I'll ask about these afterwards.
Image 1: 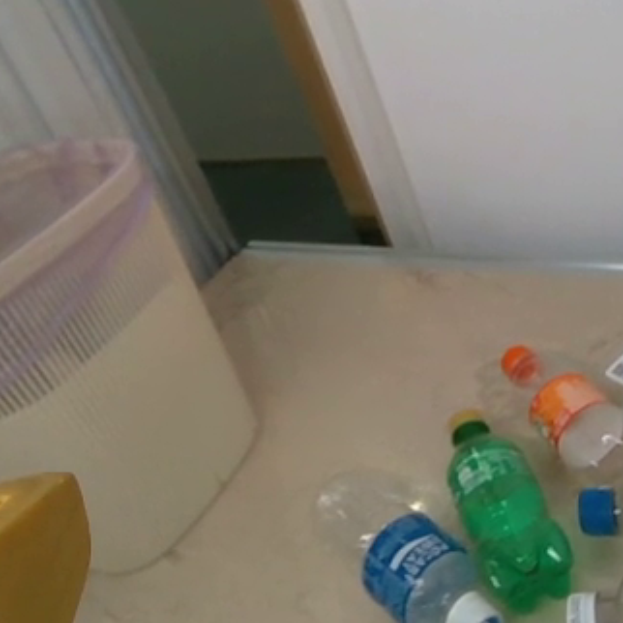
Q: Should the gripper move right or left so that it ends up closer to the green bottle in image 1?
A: Right.
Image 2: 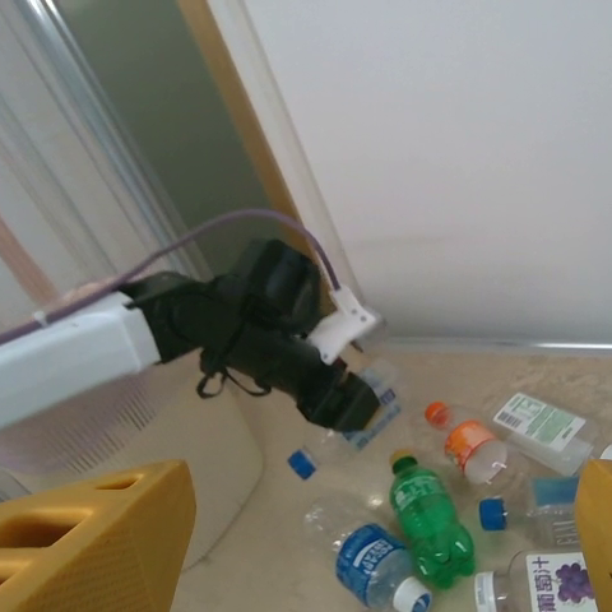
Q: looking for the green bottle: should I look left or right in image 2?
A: Right.
